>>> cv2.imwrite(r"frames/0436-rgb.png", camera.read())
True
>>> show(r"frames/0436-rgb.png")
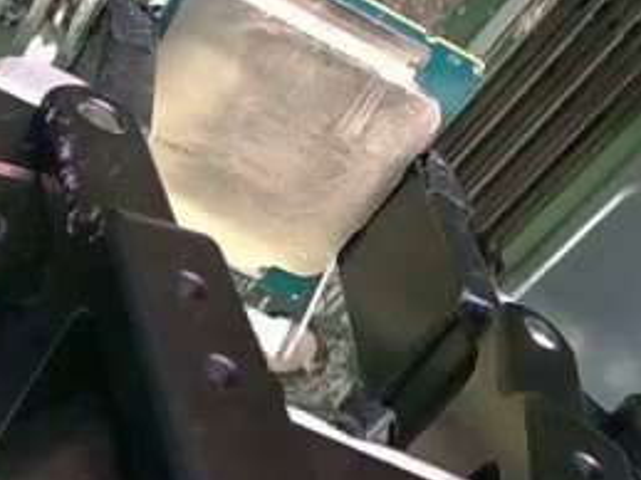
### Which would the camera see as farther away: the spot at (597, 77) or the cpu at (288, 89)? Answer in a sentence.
It's the spot at (597, 77).

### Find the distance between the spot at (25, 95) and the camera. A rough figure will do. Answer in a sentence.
Its depth is about 12 cm.

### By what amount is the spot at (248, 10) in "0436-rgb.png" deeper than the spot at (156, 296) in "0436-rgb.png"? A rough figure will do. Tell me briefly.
By about 5 cm.

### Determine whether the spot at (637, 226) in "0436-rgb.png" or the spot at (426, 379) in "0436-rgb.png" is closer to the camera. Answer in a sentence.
It's the spot at (426, 379) in "0436-rgb.png".

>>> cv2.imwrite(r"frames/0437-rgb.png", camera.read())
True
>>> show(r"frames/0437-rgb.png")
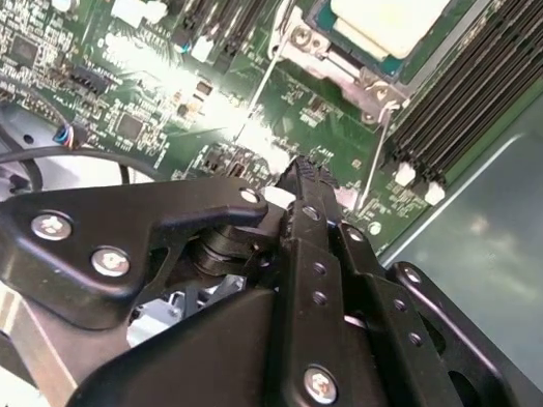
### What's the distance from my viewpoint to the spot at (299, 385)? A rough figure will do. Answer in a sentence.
The camera is 6 cm from the spot at (299, 385).

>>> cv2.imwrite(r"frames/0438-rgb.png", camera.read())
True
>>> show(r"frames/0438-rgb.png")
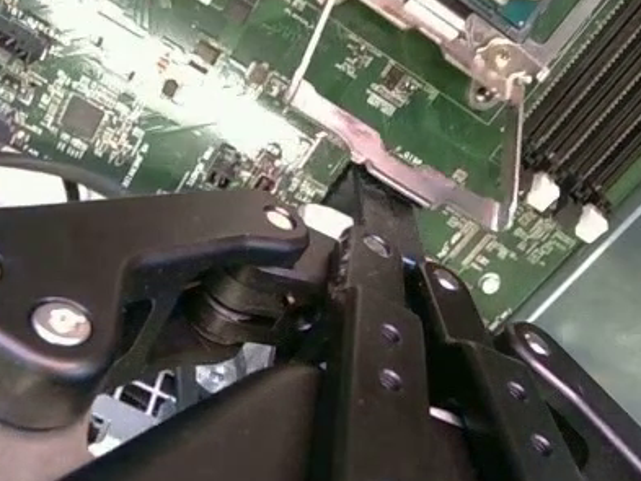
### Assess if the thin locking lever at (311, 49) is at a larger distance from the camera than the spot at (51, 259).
Yes

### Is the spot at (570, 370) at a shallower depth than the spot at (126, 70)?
Yes

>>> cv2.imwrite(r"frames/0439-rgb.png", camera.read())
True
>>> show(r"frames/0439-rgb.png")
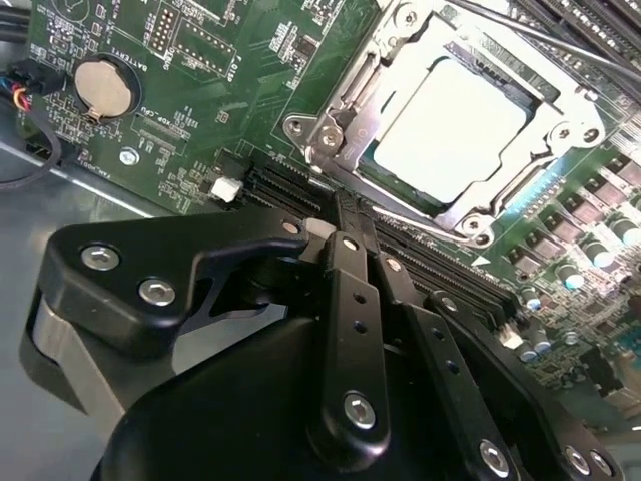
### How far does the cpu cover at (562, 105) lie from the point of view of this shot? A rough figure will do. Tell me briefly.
14 cm.

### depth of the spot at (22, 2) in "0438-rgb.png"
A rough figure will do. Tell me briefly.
18 cm.

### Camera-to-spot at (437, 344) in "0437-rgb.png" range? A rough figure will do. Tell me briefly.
Depth: 10 cm.

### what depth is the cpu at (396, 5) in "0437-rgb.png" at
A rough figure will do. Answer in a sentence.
The depth is 17 cm.

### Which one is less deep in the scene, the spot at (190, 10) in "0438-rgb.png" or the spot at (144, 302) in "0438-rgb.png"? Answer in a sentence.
I'd say the spot at (144, 302) in "0438-rgb.png".

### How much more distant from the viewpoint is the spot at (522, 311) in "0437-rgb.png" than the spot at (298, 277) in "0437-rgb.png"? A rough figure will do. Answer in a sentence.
Depth difference is 7 cm.

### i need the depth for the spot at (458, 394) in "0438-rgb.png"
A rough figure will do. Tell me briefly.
About 10 cm.

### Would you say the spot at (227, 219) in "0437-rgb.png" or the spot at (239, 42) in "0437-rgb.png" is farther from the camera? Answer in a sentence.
The spot at (239, 42) in "0437-rgb.png", it's more distant.

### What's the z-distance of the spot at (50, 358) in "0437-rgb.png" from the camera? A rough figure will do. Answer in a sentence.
The spot at (50, 358) in "0437-rgb.png" sits about 6 cm away.

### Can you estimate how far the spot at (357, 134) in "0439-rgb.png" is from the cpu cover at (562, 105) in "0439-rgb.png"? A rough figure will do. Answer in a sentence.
My estimate is 7 cm.

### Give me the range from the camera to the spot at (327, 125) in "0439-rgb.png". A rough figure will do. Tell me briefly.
Approximately 14 cm.

